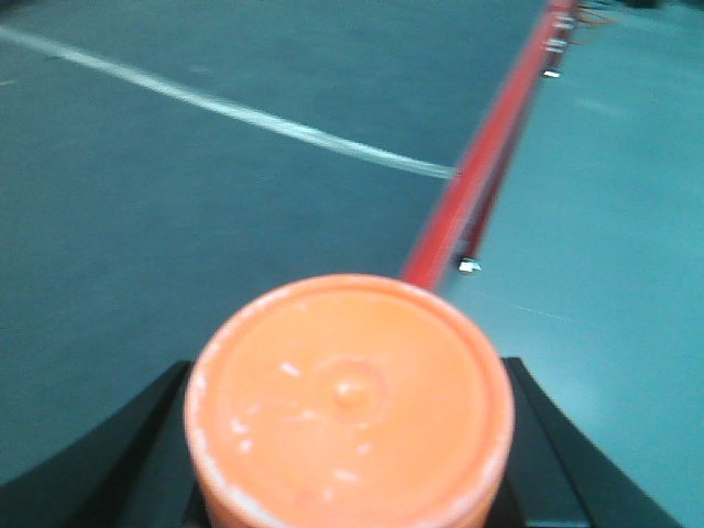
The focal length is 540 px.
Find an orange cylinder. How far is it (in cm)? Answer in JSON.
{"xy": [350, 404], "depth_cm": 8.6}
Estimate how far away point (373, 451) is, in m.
0.080
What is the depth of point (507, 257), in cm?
162.7
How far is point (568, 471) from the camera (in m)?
0.082
